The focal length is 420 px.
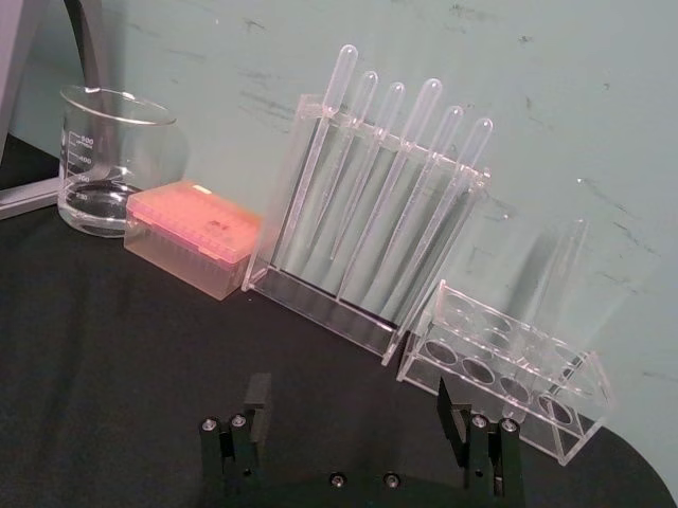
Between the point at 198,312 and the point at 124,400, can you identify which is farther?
the point at 198,312

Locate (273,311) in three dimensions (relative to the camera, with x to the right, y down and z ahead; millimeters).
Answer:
(-58, 53, 385)

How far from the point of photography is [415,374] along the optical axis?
368 millimetres

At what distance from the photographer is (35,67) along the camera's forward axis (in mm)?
460

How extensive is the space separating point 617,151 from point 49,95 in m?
0.574

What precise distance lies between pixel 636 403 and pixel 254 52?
1.623 ft

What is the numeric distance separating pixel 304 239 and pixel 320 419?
0.621ft

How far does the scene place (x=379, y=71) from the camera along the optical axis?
356 millimetres

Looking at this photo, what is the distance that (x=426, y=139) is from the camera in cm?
35.9

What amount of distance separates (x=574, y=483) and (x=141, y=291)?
0.387 metres

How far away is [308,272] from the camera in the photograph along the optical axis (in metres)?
0.443

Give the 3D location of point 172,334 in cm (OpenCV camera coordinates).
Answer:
(-12.4, 6.1, 31.4)

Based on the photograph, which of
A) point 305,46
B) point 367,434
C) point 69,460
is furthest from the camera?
point 305,46

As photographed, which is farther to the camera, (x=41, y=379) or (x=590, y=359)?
(x=590, y=359)

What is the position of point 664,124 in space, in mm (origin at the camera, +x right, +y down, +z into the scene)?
(248, -98, 312)

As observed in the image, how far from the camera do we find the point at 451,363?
36.9 cm

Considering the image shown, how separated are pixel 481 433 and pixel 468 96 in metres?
0.288

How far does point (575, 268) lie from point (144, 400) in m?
0.362

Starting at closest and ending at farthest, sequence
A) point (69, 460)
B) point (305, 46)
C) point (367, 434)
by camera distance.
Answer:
point (69, 460)
point (367, 434)
point (305, 46)

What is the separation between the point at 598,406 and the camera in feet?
1.215

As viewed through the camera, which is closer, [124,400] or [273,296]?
[124,400]

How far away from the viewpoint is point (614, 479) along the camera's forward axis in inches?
13.98

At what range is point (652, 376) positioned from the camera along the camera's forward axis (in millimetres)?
387
